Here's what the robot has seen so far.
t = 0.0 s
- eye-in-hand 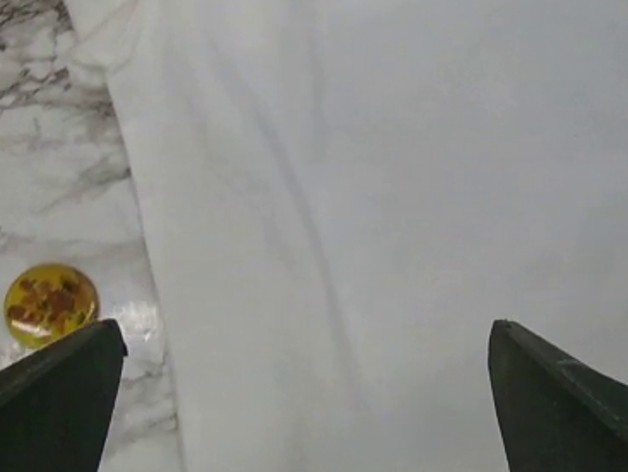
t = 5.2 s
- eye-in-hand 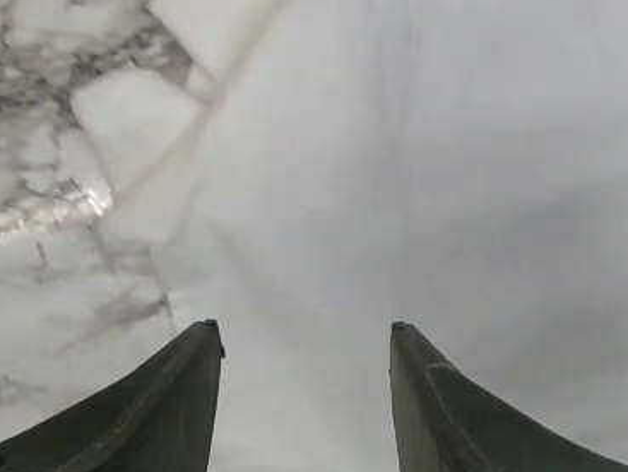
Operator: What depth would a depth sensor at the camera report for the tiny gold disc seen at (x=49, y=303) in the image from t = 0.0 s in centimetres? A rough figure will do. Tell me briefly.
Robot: Roughly 33 cm.
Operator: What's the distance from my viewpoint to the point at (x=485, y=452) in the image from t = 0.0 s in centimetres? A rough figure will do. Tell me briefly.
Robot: Estimated at 34 cm.
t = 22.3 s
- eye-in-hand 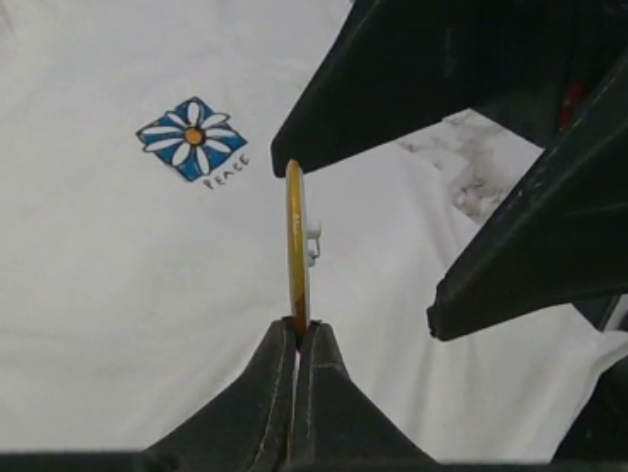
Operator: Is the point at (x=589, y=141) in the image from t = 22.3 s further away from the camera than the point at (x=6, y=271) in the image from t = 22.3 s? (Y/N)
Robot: N
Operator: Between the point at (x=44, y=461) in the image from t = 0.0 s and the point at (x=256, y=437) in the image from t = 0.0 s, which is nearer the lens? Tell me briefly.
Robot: Going with the point at (x=44, y=461) in the image from t = 0.0 s.
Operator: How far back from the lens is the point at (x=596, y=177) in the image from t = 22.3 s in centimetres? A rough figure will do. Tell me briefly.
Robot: I'd estimate 14 cm.
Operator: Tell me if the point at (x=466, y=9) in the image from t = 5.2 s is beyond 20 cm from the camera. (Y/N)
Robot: Y
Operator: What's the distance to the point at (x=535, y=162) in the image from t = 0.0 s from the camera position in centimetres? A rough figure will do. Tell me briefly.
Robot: Roughly 36 cm.
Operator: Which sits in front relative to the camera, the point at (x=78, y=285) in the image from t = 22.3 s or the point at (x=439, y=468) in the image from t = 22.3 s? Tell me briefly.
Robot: That would be the point at (x=439, y=468) in the image from t = 22.3 s.
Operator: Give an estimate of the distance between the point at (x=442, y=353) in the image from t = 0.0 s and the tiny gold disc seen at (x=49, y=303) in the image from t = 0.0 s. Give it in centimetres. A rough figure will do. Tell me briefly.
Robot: About 20 cm.
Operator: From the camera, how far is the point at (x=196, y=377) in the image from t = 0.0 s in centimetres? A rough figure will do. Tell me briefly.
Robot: Roughly 33 cm.
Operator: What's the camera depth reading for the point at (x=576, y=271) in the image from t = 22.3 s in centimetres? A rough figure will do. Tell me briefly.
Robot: Estimated at 15 cm.
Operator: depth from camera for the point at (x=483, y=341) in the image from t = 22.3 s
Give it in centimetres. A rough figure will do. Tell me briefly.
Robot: Estimated at 53 cm.
